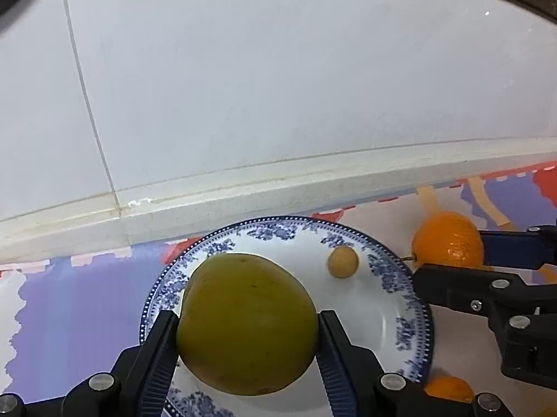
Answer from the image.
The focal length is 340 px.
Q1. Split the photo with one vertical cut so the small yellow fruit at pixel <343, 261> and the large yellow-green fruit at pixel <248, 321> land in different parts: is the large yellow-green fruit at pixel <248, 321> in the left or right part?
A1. left

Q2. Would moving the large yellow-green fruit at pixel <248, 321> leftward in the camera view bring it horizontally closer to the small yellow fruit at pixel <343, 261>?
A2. no

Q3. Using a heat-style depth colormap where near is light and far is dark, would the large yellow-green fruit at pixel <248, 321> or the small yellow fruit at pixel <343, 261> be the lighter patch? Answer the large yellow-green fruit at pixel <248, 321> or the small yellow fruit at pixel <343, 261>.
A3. the large yellow-green fruit

